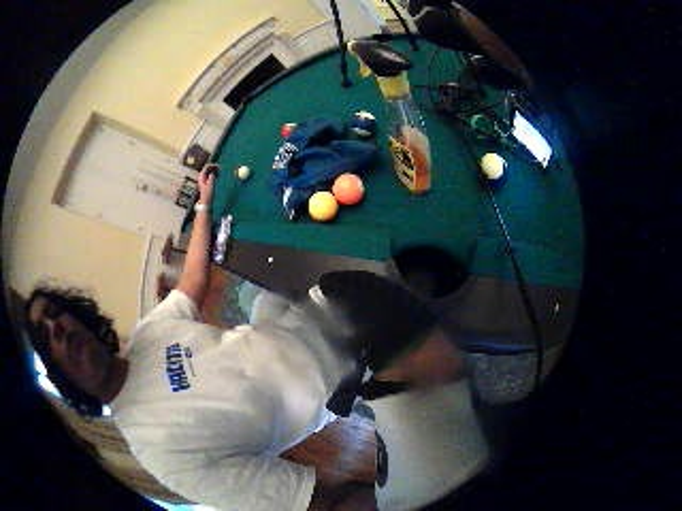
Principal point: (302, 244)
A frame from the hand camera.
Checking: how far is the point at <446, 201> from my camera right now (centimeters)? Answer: 20.9 centimeters, roughly.
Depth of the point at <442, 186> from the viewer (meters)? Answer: It's roughly 0.216 meters from the lens.
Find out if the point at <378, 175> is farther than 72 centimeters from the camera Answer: No.
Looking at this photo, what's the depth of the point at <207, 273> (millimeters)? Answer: Around 520 millimeters.
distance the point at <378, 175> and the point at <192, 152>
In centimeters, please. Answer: The distance is about 291.7 centimeters.
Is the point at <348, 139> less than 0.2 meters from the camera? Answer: No.
